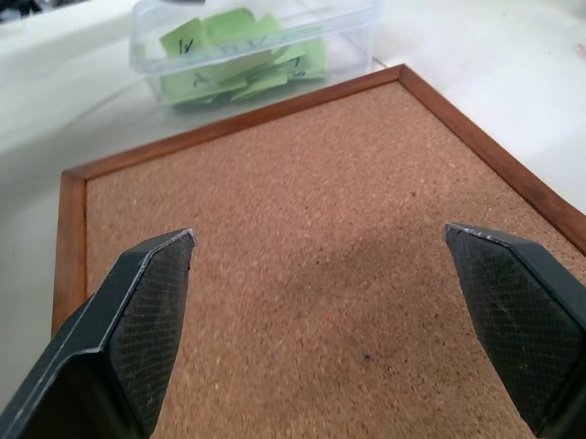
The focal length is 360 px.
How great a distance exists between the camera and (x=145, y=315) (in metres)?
0.069

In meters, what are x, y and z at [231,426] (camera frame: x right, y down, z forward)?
(-0.025, 0.090, 0.155)

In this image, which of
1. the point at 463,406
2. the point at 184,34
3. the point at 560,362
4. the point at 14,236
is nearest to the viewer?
the point at 560,362

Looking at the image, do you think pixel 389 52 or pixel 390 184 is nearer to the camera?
pixel 390 184

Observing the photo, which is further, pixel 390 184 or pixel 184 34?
pixel 184 34

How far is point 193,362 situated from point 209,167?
0.138 meters

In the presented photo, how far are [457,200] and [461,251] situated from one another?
0.140m

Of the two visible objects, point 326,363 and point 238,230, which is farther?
point 238,230

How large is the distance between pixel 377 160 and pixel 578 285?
193 millimetres

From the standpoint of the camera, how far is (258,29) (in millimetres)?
338

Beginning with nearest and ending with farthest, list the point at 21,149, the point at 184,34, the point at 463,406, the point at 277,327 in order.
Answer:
the point at 463,406 → the point at 277,327 → the point at 21,149 → the point at 184,34

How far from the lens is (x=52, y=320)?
0.195 meters

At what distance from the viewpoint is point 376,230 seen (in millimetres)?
211

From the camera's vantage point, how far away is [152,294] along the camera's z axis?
0.072 metres

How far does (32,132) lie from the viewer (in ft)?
1.068

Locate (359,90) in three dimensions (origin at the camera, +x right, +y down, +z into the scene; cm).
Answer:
(6.0, -10.9, 30.2)

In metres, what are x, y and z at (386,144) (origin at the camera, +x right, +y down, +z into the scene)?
(0.071, -0.054, 0.257)

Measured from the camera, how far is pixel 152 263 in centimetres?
7.4

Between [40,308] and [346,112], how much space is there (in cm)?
24.8

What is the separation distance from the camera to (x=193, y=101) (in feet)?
1.019

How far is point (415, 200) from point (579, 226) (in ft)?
0.287

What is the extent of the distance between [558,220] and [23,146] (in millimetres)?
407

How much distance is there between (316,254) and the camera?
0.205 metres
